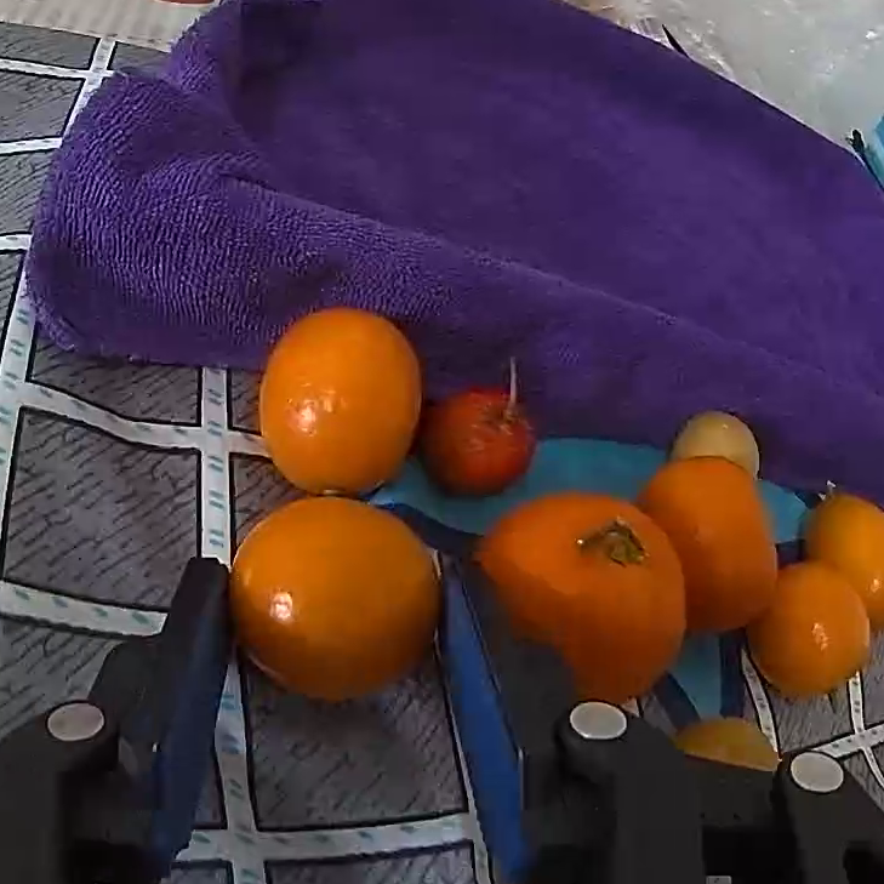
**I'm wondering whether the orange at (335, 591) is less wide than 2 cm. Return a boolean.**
False

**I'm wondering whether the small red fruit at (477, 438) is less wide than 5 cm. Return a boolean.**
True

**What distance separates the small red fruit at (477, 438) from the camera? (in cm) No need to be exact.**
About 15 cm

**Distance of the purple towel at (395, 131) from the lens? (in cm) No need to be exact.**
About 23 cm

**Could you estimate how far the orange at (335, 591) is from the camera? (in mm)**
About 106 mm

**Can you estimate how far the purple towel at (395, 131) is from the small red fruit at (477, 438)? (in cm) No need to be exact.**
About 12 cm

